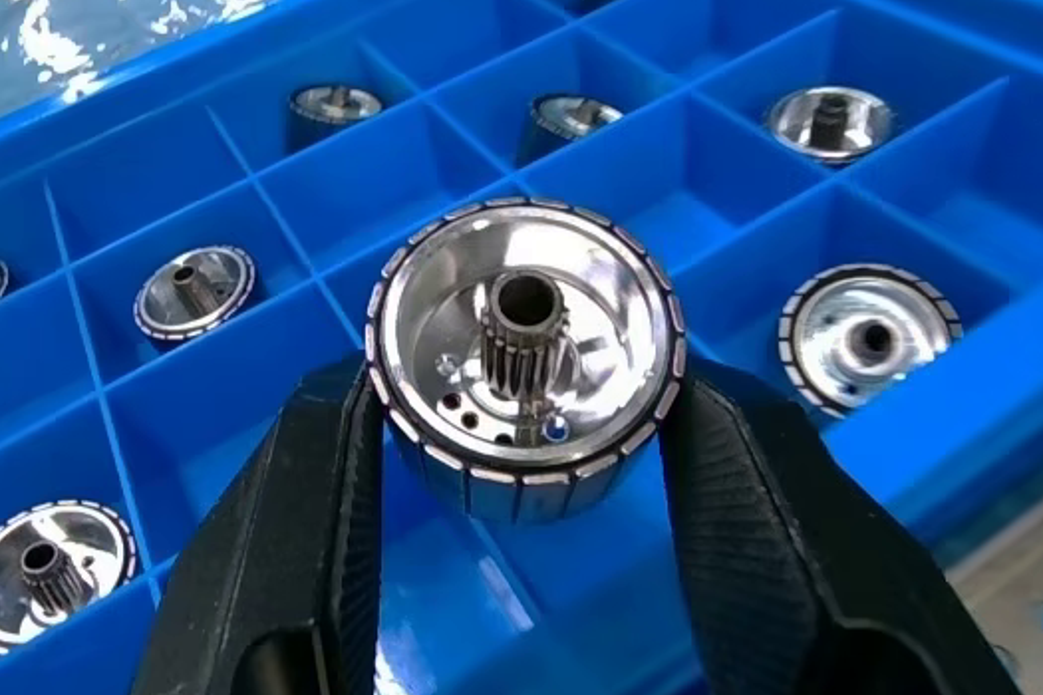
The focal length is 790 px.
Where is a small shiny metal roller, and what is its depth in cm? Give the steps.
Position in the image: (863, 324)
Edge pixels: (789, 372), (926, 284)
Size in the image = √((926 − 789)² + (372 − 284)²) = 163 px
Real size ≈ 3.4 cm
Depth = focal length × real size / size in the image = 790 × 3.4 / 163 = 16.5 cm
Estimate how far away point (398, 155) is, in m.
0.220
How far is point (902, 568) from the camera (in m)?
0.062
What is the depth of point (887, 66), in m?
0.195
